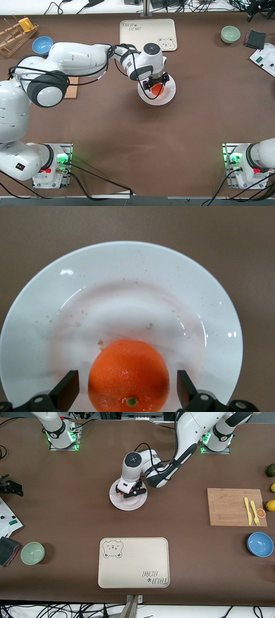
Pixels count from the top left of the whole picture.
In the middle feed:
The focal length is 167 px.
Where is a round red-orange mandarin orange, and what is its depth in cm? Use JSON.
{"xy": [129, 375], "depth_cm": 12.4}
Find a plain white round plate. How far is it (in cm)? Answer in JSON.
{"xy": [51, 313], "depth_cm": 15.5}
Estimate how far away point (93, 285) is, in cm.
15.5
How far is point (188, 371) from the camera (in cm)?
17.6
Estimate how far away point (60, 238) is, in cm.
16.2
